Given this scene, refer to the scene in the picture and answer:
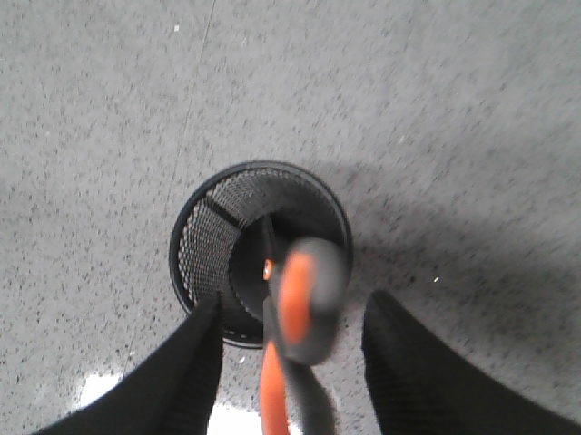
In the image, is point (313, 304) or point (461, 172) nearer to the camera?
point (313, 304)

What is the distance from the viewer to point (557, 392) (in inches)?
10.50

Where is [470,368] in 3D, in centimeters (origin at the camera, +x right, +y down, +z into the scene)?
(3.0, 2.8, 7.7)

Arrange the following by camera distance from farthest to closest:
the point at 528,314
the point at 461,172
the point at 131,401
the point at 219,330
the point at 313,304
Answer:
the point at 461,172 → the point at 528,314 → the point at 313,304 → the point at 219,330 → the point at 131,401

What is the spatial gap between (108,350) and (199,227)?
0.14 meters

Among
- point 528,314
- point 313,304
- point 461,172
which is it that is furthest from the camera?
point 461,172

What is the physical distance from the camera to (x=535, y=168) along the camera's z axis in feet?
0.99

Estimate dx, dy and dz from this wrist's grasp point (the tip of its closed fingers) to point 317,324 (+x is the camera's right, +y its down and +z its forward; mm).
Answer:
(9, 14, 59)

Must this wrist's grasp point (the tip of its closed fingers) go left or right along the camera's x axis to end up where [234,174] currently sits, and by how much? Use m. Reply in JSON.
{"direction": "left", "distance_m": 0.031}

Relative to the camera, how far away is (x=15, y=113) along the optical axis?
364mm

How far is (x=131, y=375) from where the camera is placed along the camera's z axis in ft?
0.26

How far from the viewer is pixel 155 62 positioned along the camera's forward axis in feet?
1.18

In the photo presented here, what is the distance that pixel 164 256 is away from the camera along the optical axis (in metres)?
0.32

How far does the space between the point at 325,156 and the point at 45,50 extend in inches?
10.03

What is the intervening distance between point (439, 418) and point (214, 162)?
0.29 metres

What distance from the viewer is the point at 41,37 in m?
0.38

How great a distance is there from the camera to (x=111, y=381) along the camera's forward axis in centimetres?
30.2

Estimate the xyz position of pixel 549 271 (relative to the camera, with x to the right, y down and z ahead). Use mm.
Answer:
(162, 40, 284)

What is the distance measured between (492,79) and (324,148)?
129mm

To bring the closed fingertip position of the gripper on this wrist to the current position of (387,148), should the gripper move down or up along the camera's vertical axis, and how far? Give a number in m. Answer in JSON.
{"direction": "up", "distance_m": 0.075}

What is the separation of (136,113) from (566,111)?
31.3 centimetres

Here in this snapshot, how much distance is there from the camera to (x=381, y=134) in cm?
32.1

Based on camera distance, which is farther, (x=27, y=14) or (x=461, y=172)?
(x=27, y=14)

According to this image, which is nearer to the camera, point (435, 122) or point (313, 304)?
point (313, 304)

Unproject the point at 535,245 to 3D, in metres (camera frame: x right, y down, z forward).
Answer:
(0.155, 0.024, 0.289)

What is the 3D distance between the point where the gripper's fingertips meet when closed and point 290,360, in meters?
0.06
